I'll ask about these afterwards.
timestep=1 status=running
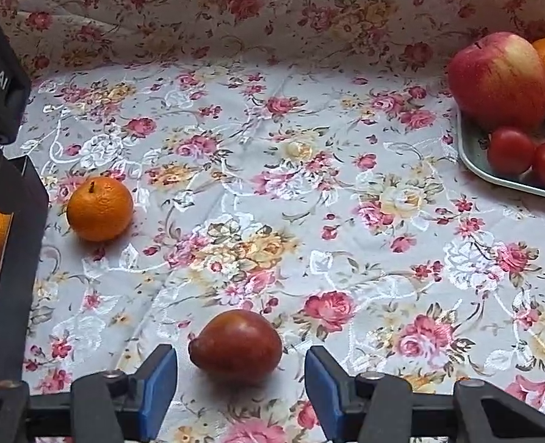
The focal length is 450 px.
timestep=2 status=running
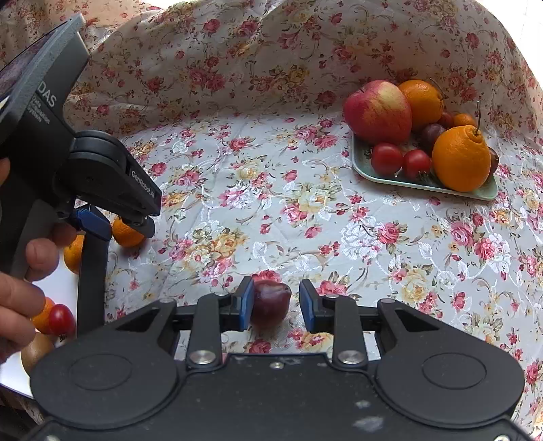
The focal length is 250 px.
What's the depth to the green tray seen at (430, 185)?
23.3 cm

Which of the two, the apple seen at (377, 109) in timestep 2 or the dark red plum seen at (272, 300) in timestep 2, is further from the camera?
the apple

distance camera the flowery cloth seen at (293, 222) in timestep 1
26.9 cm

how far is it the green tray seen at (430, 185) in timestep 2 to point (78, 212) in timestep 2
34.0 cm

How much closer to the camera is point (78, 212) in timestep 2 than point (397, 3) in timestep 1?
17.5 cm

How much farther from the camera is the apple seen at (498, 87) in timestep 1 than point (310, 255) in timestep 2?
5.7 cm

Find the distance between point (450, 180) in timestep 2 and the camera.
21.2 cm

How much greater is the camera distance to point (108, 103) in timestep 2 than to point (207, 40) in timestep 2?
5.1 cm

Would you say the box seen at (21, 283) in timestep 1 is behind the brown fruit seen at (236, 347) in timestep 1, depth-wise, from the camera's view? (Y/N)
Y

